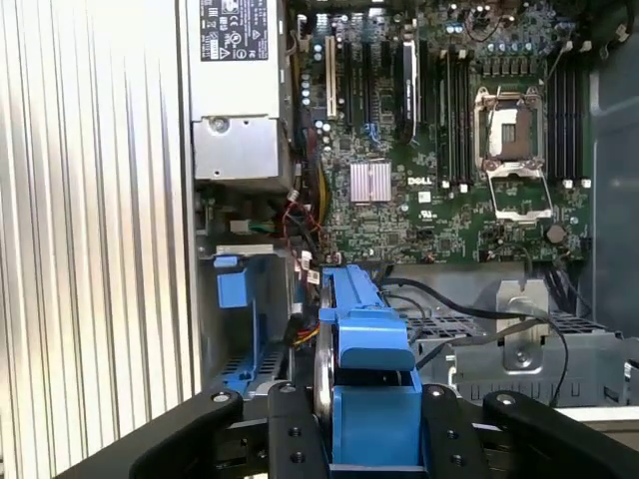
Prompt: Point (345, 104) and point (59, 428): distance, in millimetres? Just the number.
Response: 512

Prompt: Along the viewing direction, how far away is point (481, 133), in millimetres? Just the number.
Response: 433

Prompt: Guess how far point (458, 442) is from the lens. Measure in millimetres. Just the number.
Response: 81

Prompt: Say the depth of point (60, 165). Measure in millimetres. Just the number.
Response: 459

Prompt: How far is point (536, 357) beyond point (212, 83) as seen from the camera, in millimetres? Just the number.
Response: 76

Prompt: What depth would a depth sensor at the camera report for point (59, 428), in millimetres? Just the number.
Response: 467

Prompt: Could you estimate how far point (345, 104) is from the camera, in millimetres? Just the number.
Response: 429

